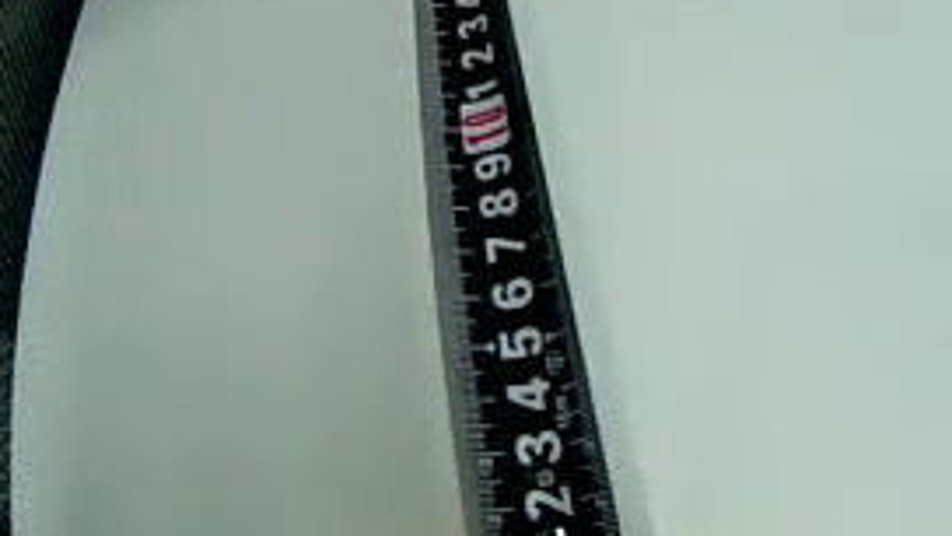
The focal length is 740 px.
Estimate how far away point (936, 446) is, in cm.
13.5
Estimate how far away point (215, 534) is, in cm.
13.2
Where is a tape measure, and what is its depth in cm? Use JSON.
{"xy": [530, 436], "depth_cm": 12.8}
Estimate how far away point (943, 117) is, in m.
0.169
